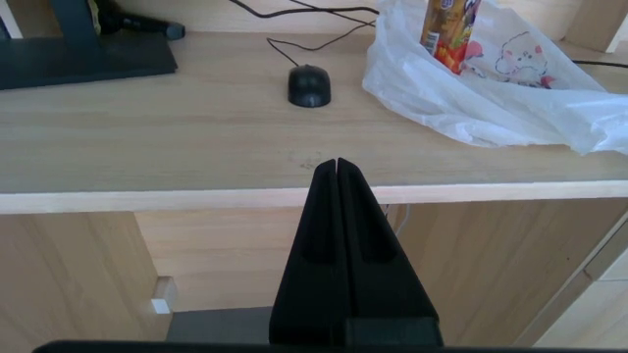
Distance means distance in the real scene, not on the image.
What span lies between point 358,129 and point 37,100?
35.7 cm

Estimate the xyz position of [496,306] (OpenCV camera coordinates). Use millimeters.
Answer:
(317, 207, 528)

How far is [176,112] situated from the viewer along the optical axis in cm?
34.8

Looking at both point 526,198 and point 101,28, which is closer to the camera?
point 526,198

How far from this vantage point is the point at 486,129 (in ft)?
0.984

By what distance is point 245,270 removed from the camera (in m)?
1.046

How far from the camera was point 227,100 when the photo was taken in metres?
0.377

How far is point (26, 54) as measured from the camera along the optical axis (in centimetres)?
44.1

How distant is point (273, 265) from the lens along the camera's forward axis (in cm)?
104.3

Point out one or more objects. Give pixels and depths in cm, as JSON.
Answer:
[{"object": "counter", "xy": [196, 128], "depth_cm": 32.0}]

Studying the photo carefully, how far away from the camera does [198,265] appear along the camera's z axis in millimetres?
1002

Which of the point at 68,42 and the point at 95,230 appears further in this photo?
the point at 95,230

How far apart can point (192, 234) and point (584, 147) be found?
0.883 meters

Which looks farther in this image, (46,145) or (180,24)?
(180,24)

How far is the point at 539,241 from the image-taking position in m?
0.432

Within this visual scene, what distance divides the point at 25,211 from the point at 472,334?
27.23 inches

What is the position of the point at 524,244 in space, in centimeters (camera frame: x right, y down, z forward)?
(31.8, 9.0, 45.9)

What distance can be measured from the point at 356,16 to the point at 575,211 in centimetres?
48.6
